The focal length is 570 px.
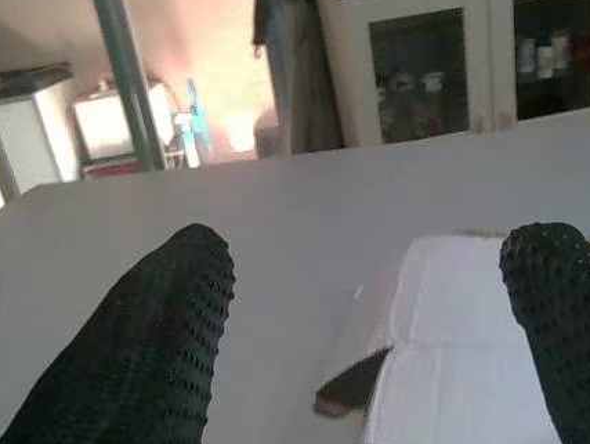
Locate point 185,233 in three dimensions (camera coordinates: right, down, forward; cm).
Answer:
(-1.9, 0.2, 9.6)

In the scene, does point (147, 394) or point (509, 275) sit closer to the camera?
point (147, 394)

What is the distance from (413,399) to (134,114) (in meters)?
1.42

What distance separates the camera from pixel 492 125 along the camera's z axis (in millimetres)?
1254

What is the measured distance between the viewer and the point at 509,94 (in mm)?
1226

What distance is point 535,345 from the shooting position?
88mm

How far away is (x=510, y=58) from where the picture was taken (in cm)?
119.1

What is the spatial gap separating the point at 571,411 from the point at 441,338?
15.6cm

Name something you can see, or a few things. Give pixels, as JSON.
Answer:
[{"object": "card sheet", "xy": [499, 357]}]

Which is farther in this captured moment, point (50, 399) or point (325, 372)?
point (325, 372)

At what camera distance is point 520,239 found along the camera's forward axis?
0.09 meters

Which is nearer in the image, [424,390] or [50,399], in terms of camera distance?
[50,399]

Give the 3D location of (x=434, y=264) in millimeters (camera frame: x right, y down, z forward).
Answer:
(70, 21, 273)

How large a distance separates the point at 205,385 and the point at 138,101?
4.911 ft

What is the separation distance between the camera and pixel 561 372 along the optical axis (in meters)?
0.08

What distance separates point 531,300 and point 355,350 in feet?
0.53

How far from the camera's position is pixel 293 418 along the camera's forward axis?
0.26 metres

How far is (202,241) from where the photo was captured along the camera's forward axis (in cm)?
9.2
